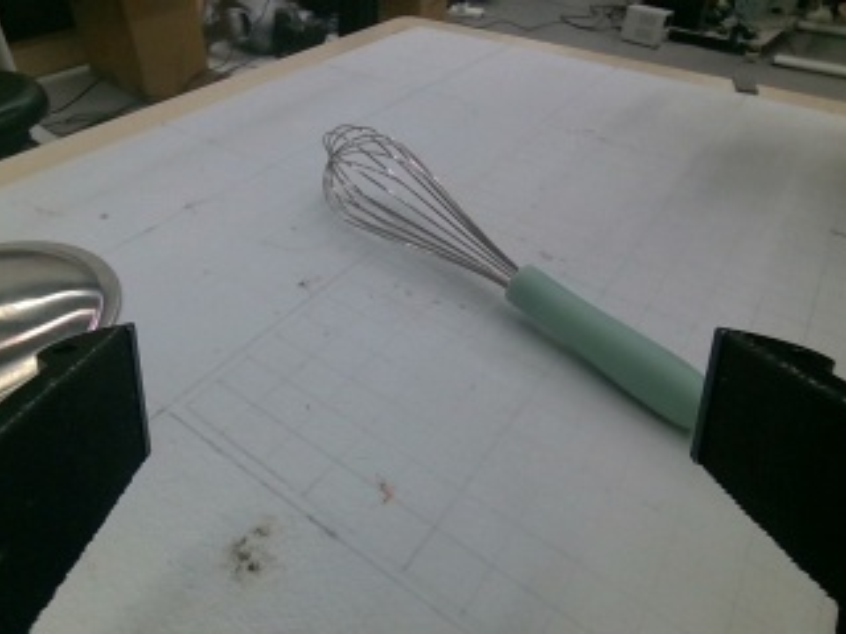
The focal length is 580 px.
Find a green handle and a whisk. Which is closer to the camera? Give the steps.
Green handle: pixel (643, 368), depth ≈ 25.0 cm
Whisk: pixel (384, 191), depth ≈ 40.4 cm
Comparison: 25.0 < 40.4
Answer: green handle
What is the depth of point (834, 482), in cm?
6.8
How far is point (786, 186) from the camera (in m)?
0.416
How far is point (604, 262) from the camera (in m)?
0.342
